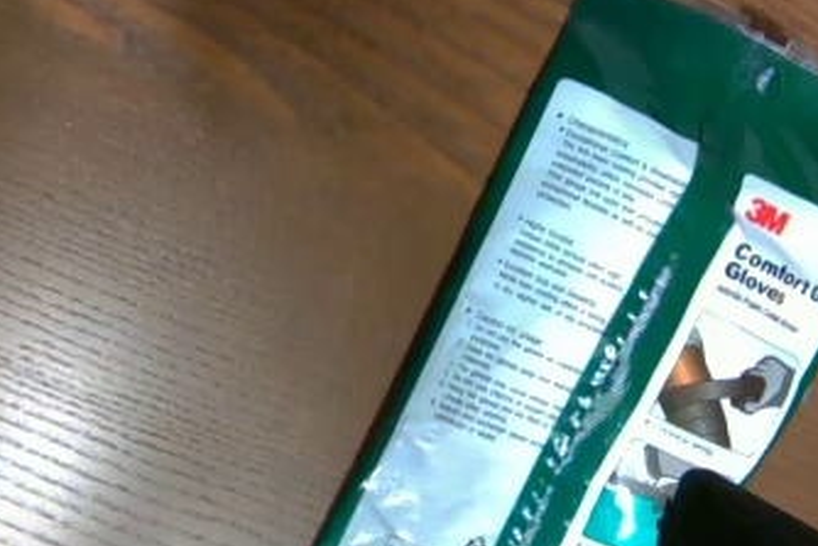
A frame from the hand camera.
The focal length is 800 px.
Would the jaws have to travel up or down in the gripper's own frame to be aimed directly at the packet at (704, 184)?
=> down
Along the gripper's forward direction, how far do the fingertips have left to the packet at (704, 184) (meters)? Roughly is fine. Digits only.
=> 0.17
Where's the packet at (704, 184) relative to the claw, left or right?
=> right
